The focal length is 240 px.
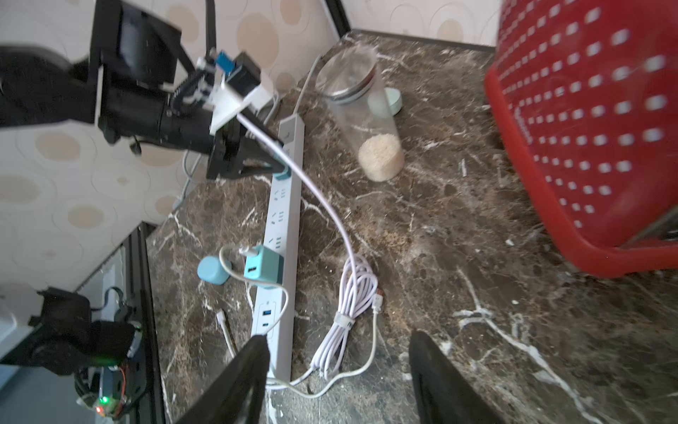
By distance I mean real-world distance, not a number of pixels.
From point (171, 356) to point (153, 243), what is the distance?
11.21 inches

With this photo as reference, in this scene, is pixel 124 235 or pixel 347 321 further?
pixel 124 235

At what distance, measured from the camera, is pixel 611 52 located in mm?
132

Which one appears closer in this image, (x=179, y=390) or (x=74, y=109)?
(x=74, y=109)

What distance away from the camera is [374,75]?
0.238 metres

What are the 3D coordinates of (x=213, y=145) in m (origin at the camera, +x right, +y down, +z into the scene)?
(-0.156, -0.077, 0.299)

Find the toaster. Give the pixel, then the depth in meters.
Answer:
(587, 128), 0.160 meters

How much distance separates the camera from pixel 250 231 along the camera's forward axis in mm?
429

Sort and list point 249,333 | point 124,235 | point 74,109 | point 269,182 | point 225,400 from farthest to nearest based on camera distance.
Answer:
point 124,235
point 269,182
point 249,333
point 74,109
point 225,400

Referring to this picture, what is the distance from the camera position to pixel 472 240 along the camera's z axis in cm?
26.7

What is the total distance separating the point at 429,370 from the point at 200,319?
41.8 centimetres

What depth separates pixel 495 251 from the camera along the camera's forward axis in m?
0.252

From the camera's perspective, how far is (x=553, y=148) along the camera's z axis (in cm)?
20.0

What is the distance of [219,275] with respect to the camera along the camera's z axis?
1.262 ft

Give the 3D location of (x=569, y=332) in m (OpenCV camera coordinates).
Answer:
(0.197, 0.097, 0.202)

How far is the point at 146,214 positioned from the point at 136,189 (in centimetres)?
7.0

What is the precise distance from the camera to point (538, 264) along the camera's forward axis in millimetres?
231

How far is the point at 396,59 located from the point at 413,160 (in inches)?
9.75
